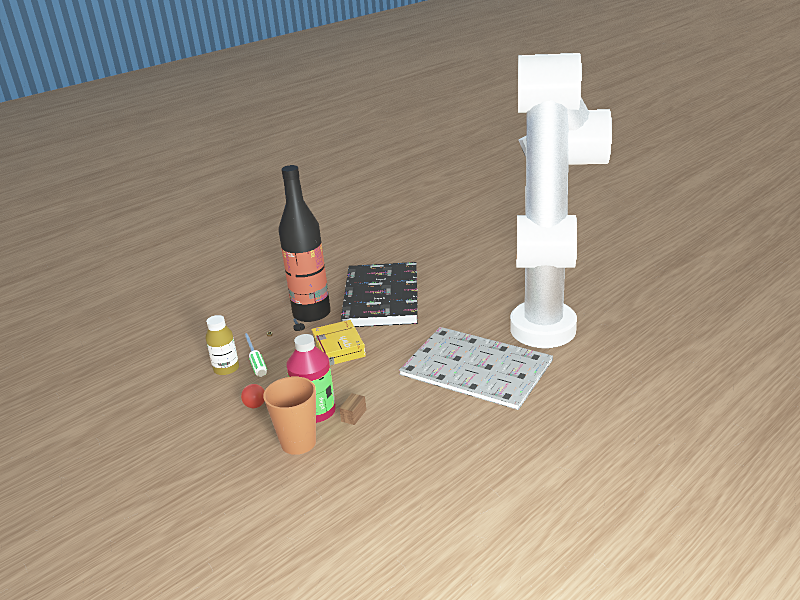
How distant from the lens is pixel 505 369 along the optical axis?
1.290 meters

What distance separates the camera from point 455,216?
6.077ft

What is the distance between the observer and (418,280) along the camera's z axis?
1594 mm

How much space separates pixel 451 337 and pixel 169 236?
0.846m

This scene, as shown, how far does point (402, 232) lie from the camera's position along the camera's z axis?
1.796 metres

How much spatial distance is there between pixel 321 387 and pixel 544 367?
1.243ft

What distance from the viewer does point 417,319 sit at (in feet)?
4.794

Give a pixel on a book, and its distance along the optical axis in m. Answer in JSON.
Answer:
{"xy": [477, 367], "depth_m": 1.301}

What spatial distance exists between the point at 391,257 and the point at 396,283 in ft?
0.514

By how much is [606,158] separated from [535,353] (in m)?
0.350

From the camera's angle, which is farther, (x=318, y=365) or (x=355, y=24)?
(x=355, y=24)

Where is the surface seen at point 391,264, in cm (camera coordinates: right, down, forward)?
(-1.8, -7.5, 161.9)

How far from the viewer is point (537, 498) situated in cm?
104.8

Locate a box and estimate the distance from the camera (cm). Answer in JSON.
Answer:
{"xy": [339, 342], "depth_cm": 136.4}

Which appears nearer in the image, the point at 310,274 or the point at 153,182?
the point at 310,274

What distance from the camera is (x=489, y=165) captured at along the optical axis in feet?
6.971

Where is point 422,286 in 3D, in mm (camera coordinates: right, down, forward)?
(46, -28, 1571)

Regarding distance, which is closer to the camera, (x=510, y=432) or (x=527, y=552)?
(x=527, y=552)

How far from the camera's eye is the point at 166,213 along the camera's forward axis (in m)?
1.993
